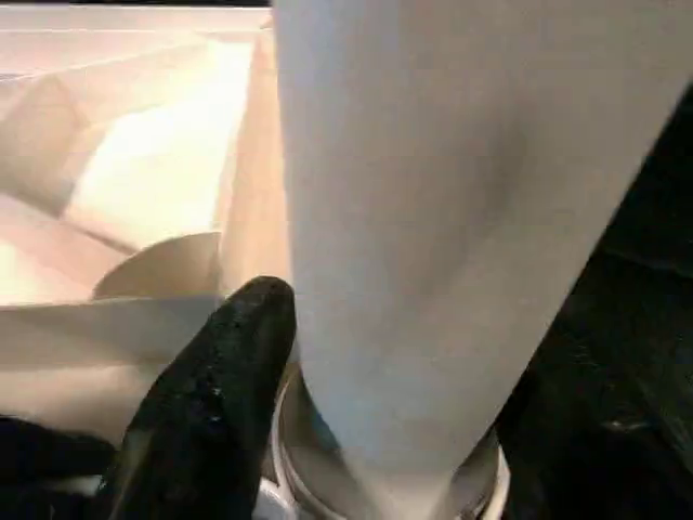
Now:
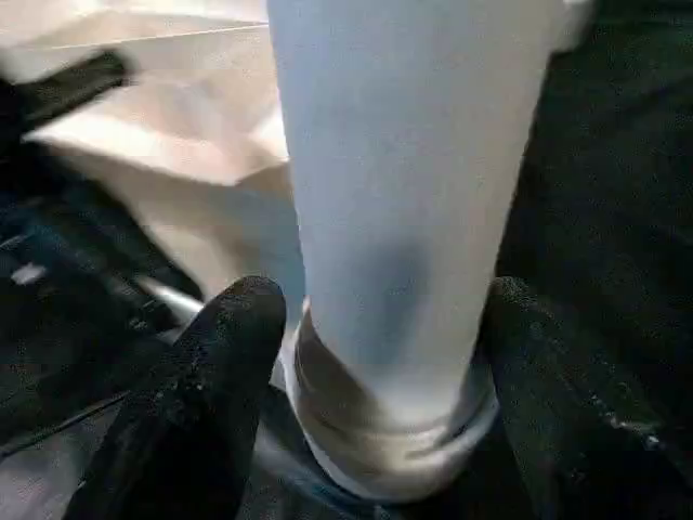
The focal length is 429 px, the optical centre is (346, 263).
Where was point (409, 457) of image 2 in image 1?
out of view
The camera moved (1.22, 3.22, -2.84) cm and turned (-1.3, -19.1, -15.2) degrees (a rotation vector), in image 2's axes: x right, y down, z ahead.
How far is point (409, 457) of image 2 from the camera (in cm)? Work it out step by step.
Same point in image 1: out of view, so can't triangulate
Depth by eye ≈ 9.4 cm
